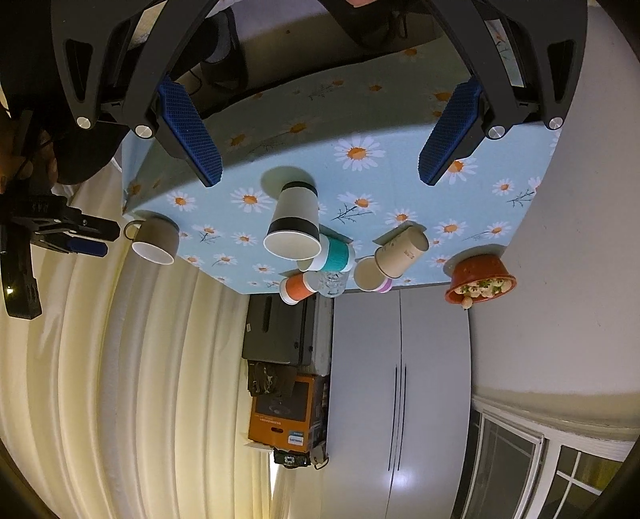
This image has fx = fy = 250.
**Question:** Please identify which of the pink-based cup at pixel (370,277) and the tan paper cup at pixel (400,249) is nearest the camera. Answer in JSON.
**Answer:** {"answer": "tan paper cup"}

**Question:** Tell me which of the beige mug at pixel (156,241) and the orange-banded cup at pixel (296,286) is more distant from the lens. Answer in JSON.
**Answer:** {"answer": "orange-banded cup"}

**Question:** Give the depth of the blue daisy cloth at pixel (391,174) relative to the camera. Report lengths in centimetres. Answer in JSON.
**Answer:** {"answer_cm": 30.7}

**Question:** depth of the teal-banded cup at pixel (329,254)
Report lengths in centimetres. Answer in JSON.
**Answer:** {"answer_cm": 42.0}

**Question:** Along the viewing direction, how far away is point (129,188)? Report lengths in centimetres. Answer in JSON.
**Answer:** {"answer_cm": 42.2}

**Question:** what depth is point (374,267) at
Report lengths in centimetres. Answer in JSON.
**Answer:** {"answer_cm": 50.5}

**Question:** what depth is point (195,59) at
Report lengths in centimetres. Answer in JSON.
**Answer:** {"answer_cm": 33.2}

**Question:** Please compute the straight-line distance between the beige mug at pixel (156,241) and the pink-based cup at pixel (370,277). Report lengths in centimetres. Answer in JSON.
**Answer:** {"answer_cm": 43.3}

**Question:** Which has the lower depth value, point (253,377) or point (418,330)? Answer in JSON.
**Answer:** {"answer": "point (253,377)"}

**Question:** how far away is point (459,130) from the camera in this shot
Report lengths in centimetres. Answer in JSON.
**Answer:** {"answer_cm": 6.9}

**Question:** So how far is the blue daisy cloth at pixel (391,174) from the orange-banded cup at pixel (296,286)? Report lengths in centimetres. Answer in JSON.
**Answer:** {"answer_cm": 37.2}

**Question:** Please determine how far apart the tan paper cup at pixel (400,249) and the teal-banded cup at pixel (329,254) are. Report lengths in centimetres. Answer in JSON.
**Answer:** {"answer_cm": 12.2}

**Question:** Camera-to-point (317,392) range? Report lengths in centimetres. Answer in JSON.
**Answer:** {"answer_cm": 144.1}

